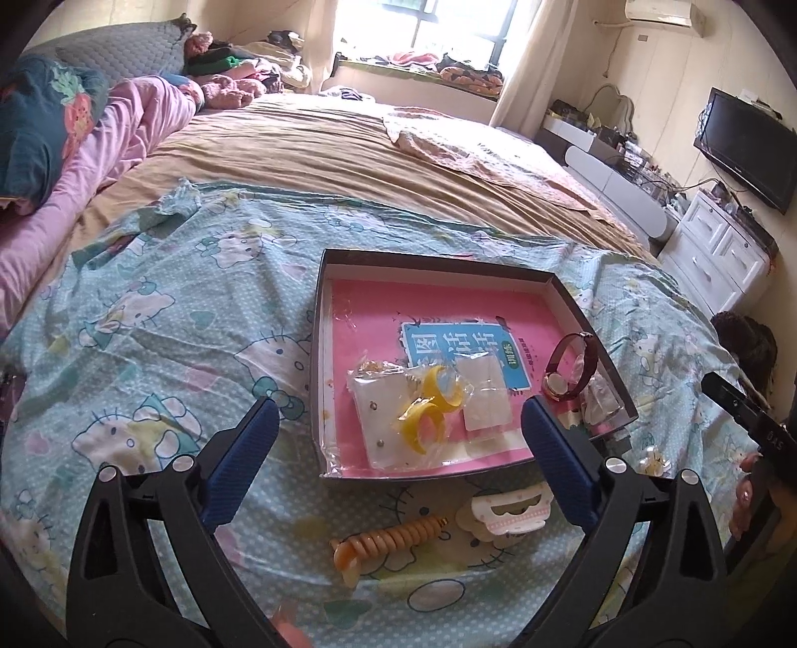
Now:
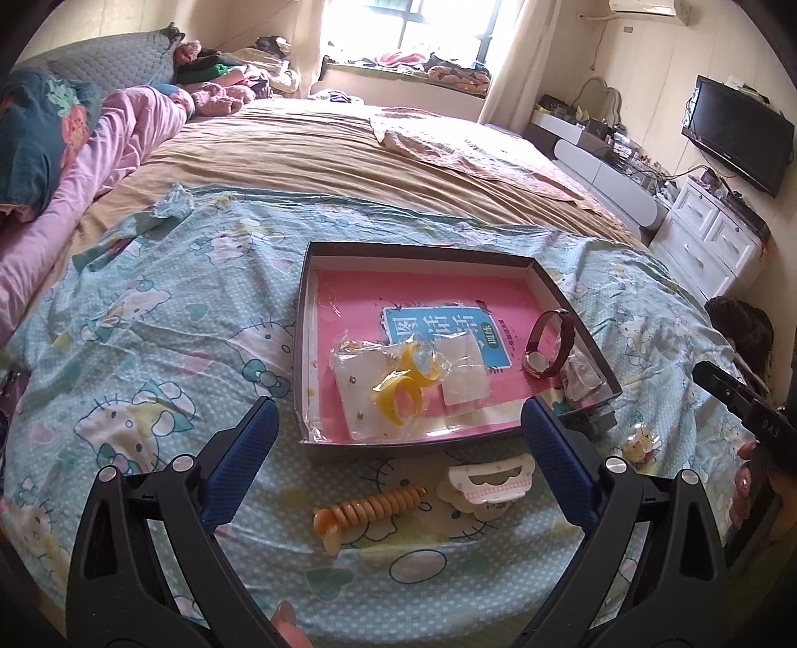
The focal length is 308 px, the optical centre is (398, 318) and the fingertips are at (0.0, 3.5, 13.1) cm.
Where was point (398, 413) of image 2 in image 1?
[421, 442]
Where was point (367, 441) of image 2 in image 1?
[387, 471]
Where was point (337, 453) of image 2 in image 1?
[356, 483]
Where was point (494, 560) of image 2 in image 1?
[511, 586]
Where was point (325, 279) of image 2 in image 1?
[340, 289]
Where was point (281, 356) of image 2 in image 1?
[294, 374]
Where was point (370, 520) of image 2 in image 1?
[389, 551]
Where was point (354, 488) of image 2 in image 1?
[373, 517]
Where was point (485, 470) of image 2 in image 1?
[507, 500]
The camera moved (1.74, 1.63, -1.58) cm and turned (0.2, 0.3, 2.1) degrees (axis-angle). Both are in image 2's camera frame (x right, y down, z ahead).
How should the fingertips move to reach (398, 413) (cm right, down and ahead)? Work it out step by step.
Match in image 1: (421, 442)
Lens distortion: too large to triangulate
Depth by eye ≈ 21.4 cm
Right of the camera ≈ 0.0 cm
Down from the camera ≈ 6.9 cm
Offset = (right, down, depth) - fingertips = (0.0, 6.9, 21.4) - (0.0, 3.5, 13.1) = (0.0, 3.4, 8.3) cm
Is that point where the fingertips would close? no
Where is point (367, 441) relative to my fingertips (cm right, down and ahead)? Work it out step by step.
Match in image 1: (387, 471)
Lens distortion: too large to triangulate
Depth by eye ≈ 20.6 cm
Right of the camera ≈ -2.2 cm
Down from the camera ≈ 8.8 cm
Offset = (right, down, depth) - fingertips = (-2.2, 8.8, 20.6) - (0.0, 3.5, 13.1) = (-2.2, 5.3, 7.5) cm
Is that point where the fingertips would close? no
